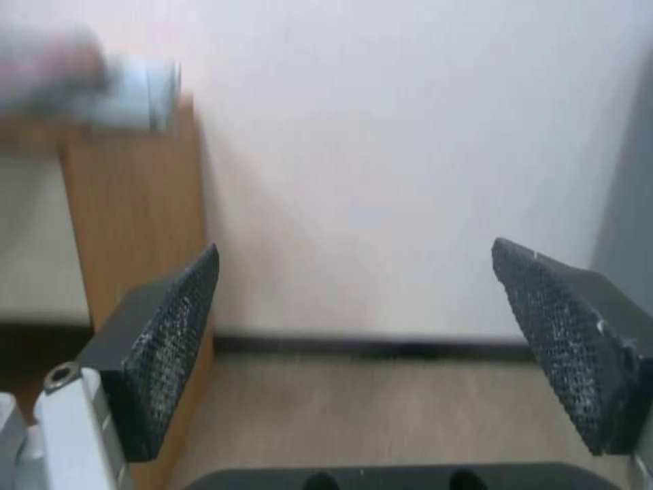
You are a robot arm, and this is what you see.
Judging by eye, point <313, 203> is 68 cm from the camera.
Looking through the camera, point <335, 271> is about 72 cm away.
The distance between the camera and point <428, 319> comes out to 76 cm.
The camera is separated from point <372, 344> by 77 cm.
The camera sees point <237, 267> at a depth of 72 cm.
The depth of point <505, 164> is 66 cm.
